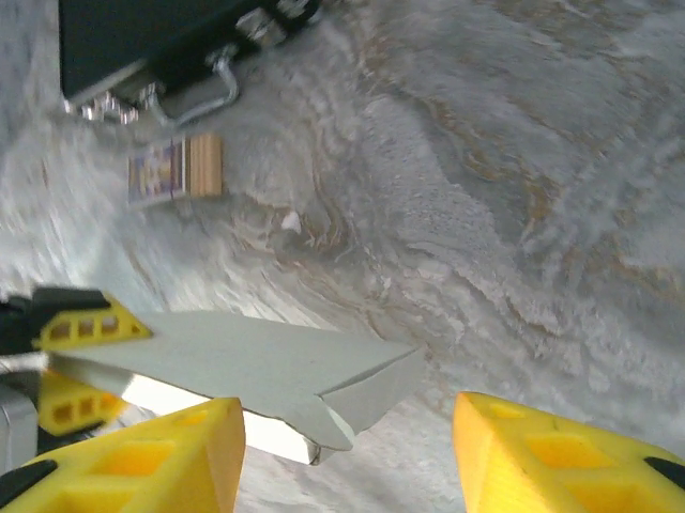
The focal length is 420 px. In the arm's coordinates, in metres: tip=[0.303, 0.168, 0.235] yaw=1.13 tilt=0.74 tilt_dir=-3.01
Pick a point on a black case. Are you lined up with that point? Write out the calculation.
Black case: pixel (130, 52)
Going straight down, the gripper lands at: (489, 351)
Offset right in the image ≈ -0.297 m
Offset up in the image ≈ 0.281 m
Image right, in the arm's axes = (cos(yaw), sin(yaw)) = (cos(1.13), sin(1.13)) = (0.427, 0.904)
Image up, in the arm's axes = (-sin(yaw), cos(yaw)) = (-0.904, 0.427)
Move = offset right * image right + offset up * image up = -0.297 * (0.427, 0.904) + 0.281 * (-0.904, 0.427) = (-0.381, -0.149) m
Goal = tip + move = (0.303, 0.168) + (-0.381, -0.149) = (-0.078, 0.019) m
Distance to move = sqrt((-0.381)^2 + (-0.149)^2) = 0.409 m
Lined up (within 0.02 m)? 0.409 >= 0.02, so no
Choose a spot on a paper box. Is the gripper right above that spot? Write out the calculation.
Paper box: pixel (313, 387)
Going straight down, the gripper lands at: (489, 351)
Offset right in the image ≈ -0.049 m
Offset up in the image ≈ -0.006 m
Image right, in the arm's axes = (cos(yaw), sin(yaw)) = (cos(1.13), sin(1.13)) = (0.427, 0.904)
Image up, in the arm's axes = (-sin(yaw), cos(yaw)) = (-0.904, 0.427)
Move = offset right * image right + offset up * image up = -0.049 * (0.427, 0.904) + (-0.006) * (-0.904, 0.427) = (-0.015, -0.047) m
Goal = tip + move = (0.303, 0.168) + (-0.015, -0.047) = (0.288, 0.121) m
Distance to move = sqrt((-0.015)^2 + (-0.047)^2) = 0.049 m
Lined up (within 0.02 m)? 0.049 >= 0.02, so no
